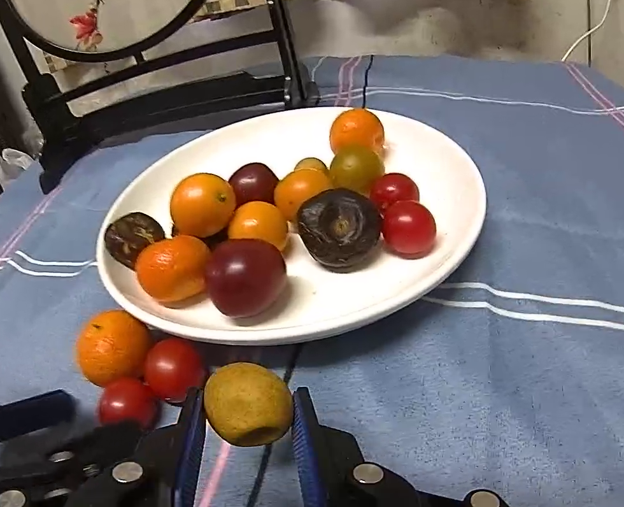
[request] For point [347, 7] and point [403, 101], which is farther from the camera?
[reply] Point [347, 7] is more distant.
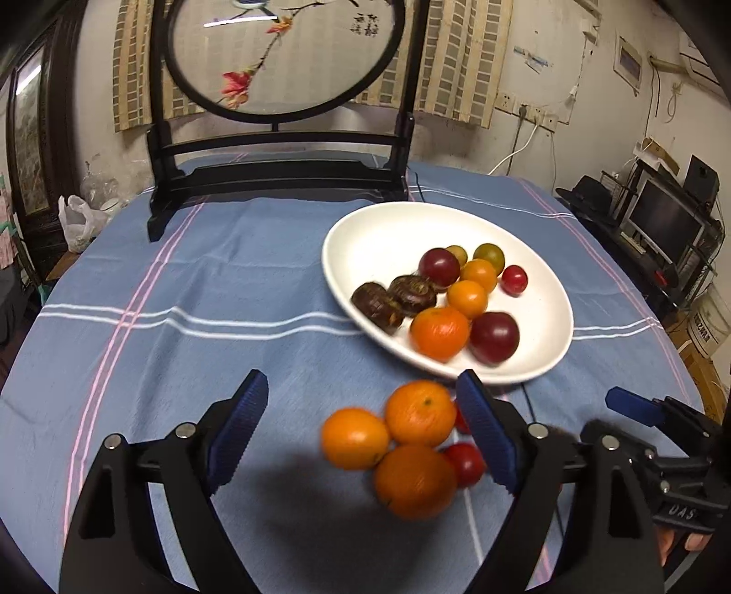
[request] For point [289, 408] and point [552, 350], which is farther from the camera?
[reply] Point [552, 350] is more distant.
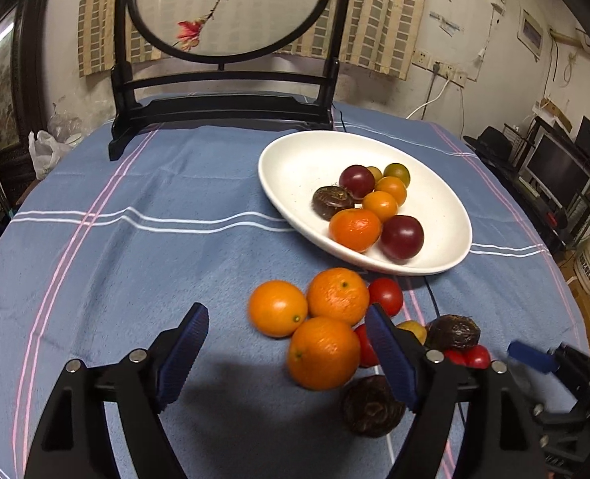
[request] For point [325, 214] and point [312, 404], which is farther from the camera?
[reply] Point [325, 214] is more distant.
